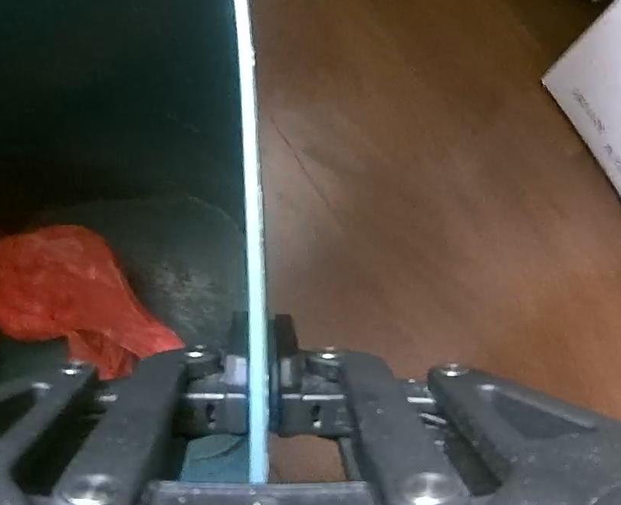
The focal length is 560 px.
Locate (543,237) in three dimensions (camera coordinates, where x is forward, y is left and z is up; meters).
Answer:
(0.483, -0.209, 0.010)

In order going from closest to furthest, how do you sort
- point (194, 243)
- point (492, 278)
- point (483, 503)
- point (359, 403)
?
point (483, 503) < point (359, 403) < point (194, 243) < point (492, 278)

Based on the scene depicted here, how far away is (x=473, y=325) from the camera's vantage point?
45.6cm

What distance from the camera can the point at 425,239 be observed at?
1.525 ft

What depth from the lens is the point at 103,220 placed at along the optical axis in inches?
13.89

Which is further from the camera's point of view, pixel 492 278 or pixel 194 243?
pixel 492 278

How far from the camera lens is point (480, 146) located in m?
0.492

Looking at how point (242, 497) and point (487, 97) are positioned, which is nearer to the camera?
point (242, 497)

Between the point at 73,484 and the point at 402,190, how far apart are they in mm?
434

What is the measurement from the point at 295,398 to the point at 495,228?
0.415m

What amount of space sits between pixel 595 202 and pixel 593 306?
100mm

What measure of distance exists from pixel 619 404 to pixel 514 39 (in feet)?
1.209

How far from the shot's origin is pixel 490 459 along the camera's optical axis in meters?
0.068

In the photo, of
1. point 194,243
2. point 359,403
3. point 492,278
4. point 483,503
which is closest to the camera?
point 483,503

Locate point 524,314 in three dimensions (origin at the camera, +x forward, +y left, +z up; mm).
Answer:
(465, -184, -55)

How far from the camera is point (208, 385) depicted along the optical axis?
0.323 feet

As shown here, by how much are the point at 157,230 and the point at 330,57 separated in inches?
9.38

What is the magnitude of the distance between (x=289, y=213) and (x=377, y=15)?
21.6cm

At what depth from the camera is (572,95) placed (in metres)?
0.487

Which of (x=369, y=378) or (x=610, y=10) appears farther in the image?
(x=610, y=10)

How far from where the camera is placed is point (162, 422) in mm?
76

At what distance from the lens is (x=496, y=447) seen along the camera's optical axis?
0.069m

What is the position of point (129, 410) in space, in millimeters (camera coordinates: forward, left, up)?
(78, 26, -23)
